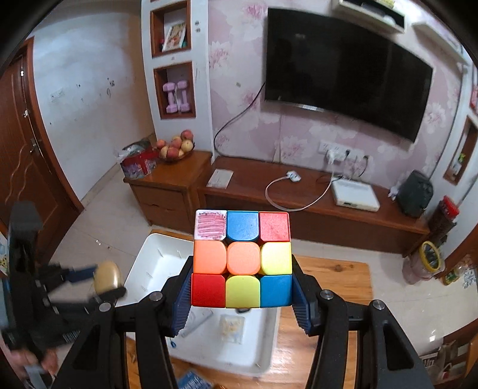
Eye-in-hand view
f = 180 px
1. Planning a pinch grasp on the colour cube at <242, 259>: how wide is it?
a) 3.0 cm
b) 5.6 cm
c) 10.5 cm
b
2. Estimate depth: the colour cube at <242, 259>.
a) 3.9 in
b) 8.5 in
a
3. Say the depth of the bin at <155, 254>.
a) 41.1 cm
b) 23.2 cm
a
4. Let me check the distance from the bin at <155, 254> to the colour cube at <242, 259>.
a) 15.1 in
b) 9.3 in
a
